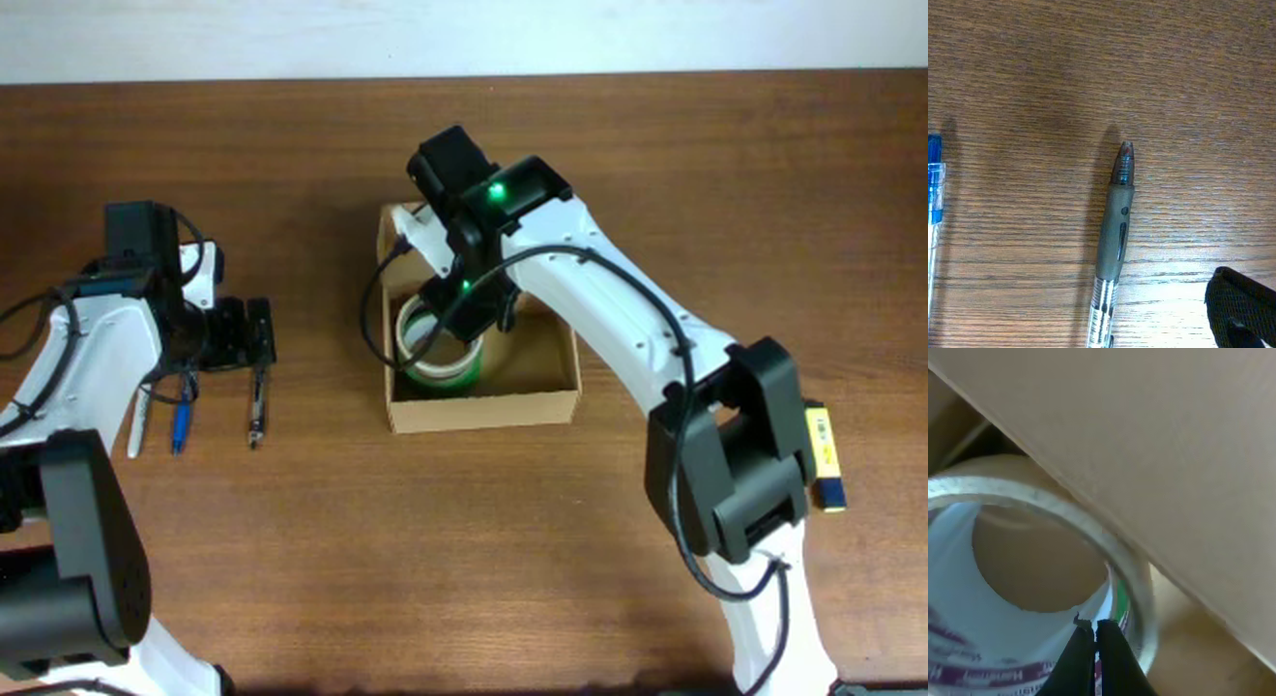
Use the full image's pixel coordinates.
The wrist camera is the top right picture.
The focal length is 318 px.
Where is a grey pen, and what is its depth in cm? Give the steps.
Location: (1115, 231)
Edge pixels: (1098, 243), (1126, 247)
Size in the image = sqrt((1126 - 1098)^2 + (247 - 243)^2) = 28 px
Real size ≈ 1.1 cm
Depth = focal length * real size / size in the image = 318 * 1.1 / 28 = 12.5 cm
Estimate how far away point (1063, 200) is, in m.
0.132
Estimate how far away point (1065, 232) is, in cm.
13.5
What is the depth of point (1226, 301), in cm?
8.6
